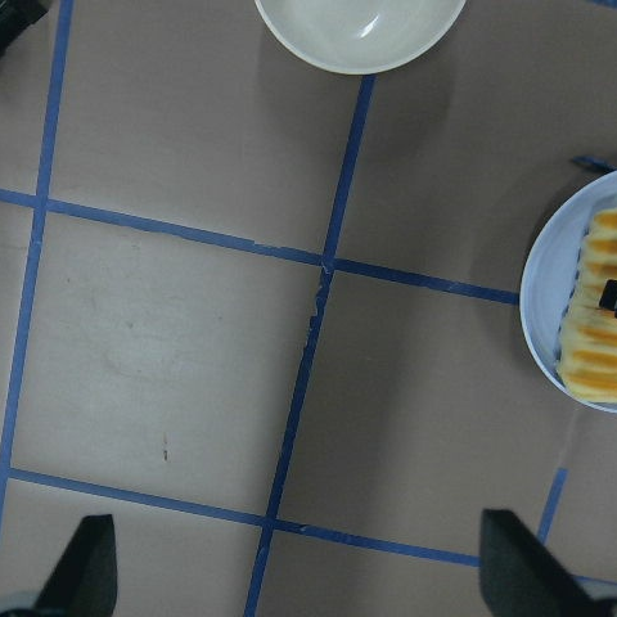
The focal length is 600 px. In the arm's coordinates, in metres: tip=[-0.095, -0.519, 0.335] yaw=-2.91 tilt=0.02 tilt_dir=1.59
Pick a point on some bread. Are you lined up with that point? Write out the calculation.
Bread: pixel (606, 350)
Spot straight below the gripper: (267, 323)
Gap right in the picture ≈ 0.255 m
Gap up in the picture ≈ -0.017 m
Picture right, in the arm's axes = (cos(yaw), sin(yaw)) = (cos(-2.91), sin(-2.91)) = (-0.973, -0.230)
Picture up, in the arm's axes = (-sin(yaw), cos(yaw)) = (0.230, -0.973)
Move = gap right × picture right + gap up × picture up = 0.255 × (-0.973, -0.230) + (-0.017) × (0.230, -0.973) = (-0.252, -0.042) m
Goal = tip + move = (-0.095, -0.519) + (-0.252, -0.042) = (-0.347, -0.561) m
Length of the move = √((-0.252)² + (-0.042)²) = 0.255 m
Lined up (within 0.02 m)? 0.255 ≥ 0.02, so no
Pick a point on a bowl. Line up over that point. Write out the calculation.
Bowl: pixel (354, 37)
Spot straight below the gripper: (267, 323)
Gap right in the picture ≈ 0.067 m
Gap up in the picture ≈ 0.220 m
Picture right, in the arm's axes = (cos(yaw), sin(yaw)) = (cos(-2.91), sin(-2.91)) = (-0.973, -0.230)
Picture up, in the arm's axes = (-sin(yaw), cos(yaw)) = (0.230, -0.973)
Move = gap right × picture right + gap up × picture up = 0.067 × (-0.973, -0.230) + 0.220 × (0.230, -0.973) = (-0.015, -0.229) m
Goal = tip + move = (-0.095, -0.519) + (-0.015, -0.229) = (-0.110, -0.748) m
Length of the move = √((-0.015)² + (-0.229)²) = 0.229 m
Lined up to begin with (within 0.02 m)? 0.229 ≥ 0.02, so no
